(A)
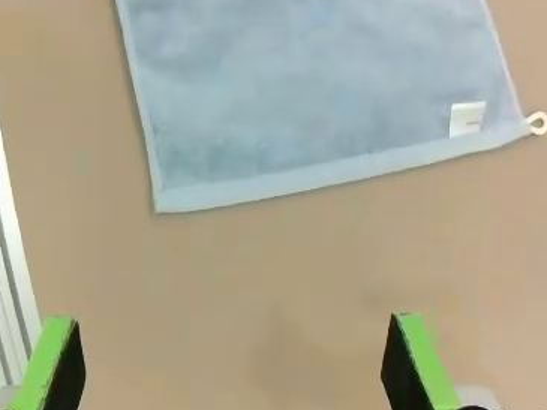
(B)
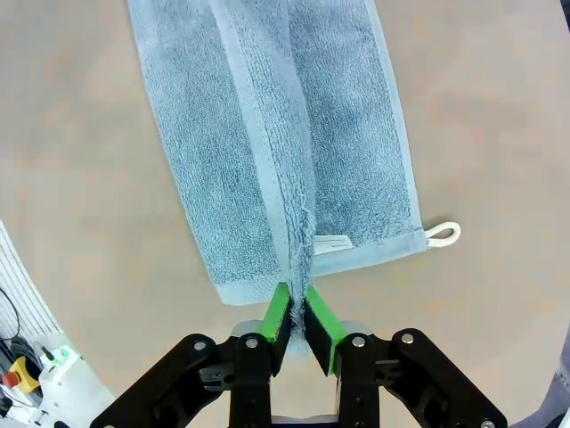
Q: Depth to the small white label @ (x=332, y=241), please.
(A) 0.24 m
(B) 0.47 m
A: (A) 0.24 m
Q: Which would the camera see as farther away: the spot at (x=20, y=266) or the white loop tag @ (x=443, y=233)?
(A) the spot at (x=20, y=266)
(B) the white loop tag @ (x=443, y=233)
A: (A) the spot at (x=20, y=266)
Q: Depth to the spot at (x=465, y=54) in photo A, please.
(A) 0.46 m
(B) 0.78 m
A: (A) 0.46 m
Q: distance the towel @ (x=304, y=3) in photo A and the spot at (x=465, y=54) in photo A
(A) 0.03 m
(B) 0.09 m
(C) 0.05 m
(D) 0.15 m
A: (D) 0.15 m
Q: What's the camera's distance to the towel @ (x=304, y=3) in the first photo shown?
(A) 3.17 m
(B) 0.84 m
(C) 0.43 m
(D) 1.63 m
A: (C) 0.43 m
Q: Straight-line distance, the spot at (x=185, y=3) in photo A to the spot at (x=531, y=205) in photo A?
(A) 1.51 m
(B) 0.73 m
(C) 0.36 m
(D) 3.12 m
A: (C) 0.36 m
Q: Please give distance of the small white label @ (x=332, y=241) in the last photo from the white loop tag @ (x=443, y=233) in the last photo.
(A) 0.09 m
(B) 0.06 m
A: (A) 0.09 m
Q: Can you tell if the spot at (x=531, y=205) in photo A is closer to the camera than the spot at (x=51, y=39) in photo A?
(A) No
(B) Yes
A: (A) No
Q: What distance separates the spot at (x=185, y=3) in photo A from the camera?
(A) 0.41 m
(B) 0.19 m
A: (A) 0.41 m
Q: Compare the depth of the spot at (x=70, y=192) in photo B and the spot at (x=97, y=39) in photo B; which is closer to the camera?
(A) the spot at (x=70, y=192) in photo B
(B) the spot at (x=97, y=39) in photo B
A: (B) the spot at (x=97, y=39) in photo B
